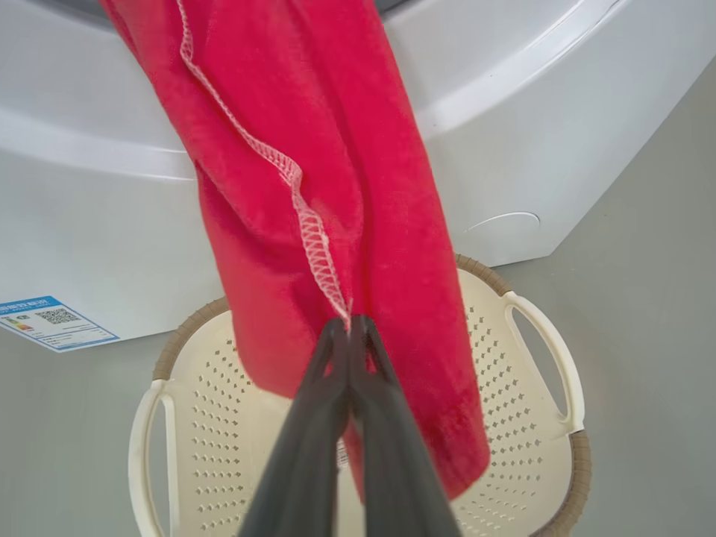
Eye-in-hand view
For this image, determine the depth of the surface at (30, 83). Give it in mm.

163mm.

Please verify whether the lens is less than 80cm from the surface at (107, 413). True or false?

True.

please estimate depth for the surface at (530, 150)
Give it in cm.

27.3cm.

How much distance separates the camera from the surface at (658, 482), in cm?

34.3cm.

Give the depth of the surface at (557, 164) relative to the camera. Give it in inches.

11.7in.

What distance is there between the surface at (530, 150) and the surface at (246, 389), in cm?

32.5cm.

